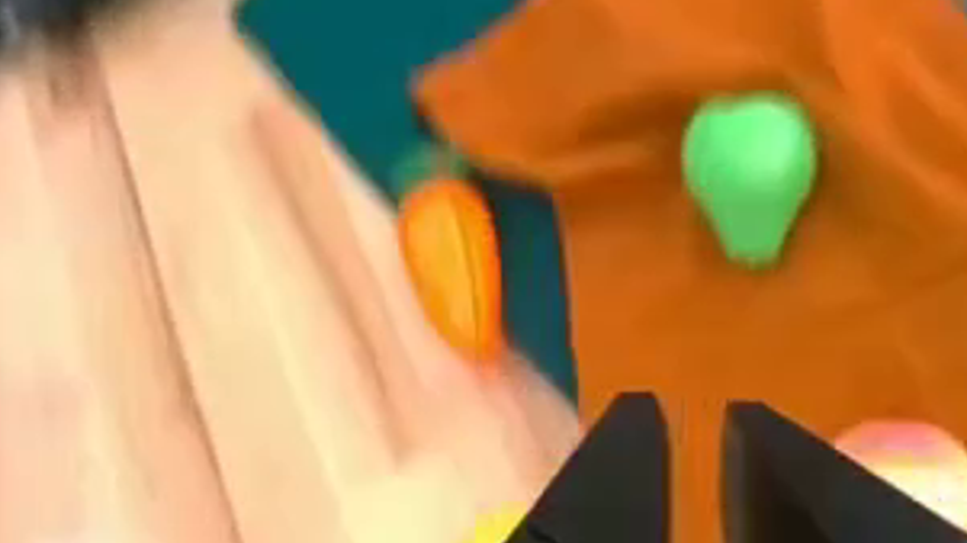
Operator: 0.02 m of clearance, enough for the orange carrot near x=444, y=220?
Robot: No
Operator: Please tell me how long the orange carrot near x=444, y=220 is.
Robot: 0.072 m
